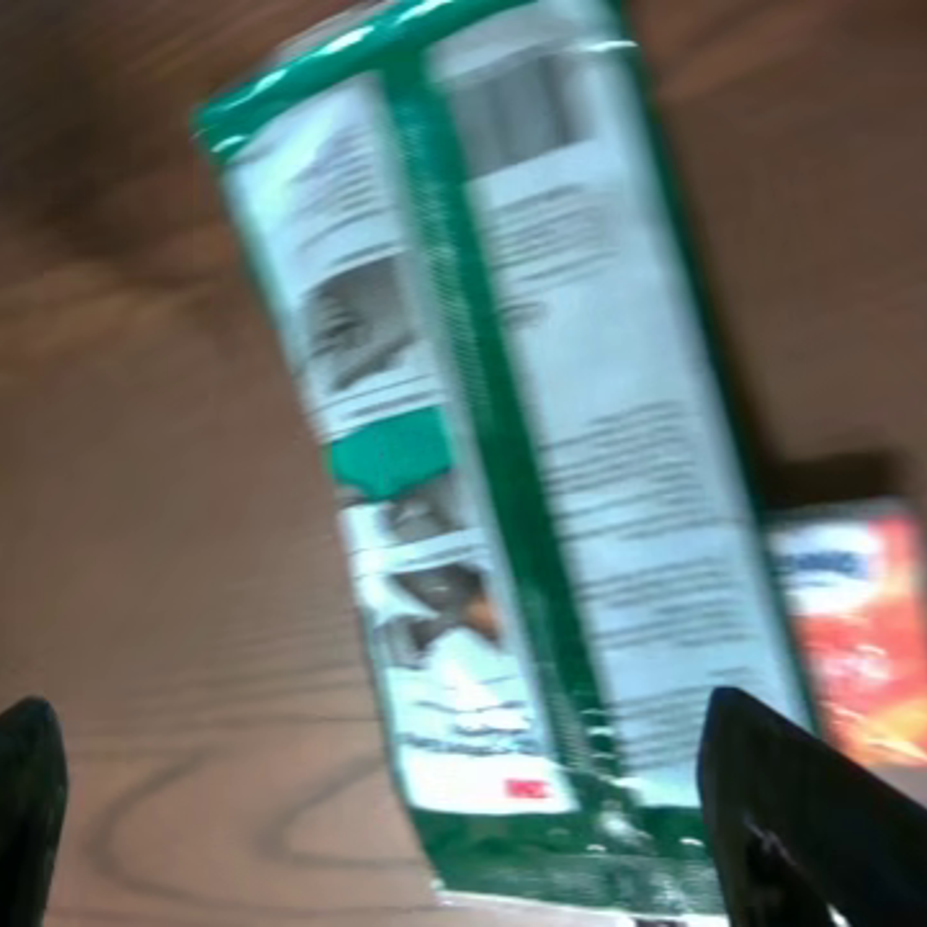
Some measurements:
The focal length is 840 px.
**How much up-down offset separates the packet at pixel (x=439, y=158) from the TCP's approach line in the tool frame (m)? Tell me briefly.**
Target offset 0.049 m up.

**Camera distance of the packet at pixel (x=439, y=158) (m)? Tell me briefly.**
About 0.251 m from the camera.

**quick check: the packet at pixel (x=439, y=158) left or right of the tool tip
Tell me briefly.**
Right.

**does the gripper need to shift left to line up with the barcode at pixel (x=513, y=104)
Yes or no?**
no

**fingertips to the barcode at pixel (x=513, y=104), forward component along the gripper's axis only (m)? Tell me briefly.**
Looks like 0.192 m.

**Camera frame question: should the TCP go up or down to point at the barcode at pixel (x=513, y=104)? Answer in a sentence.**
The gripper should go up.

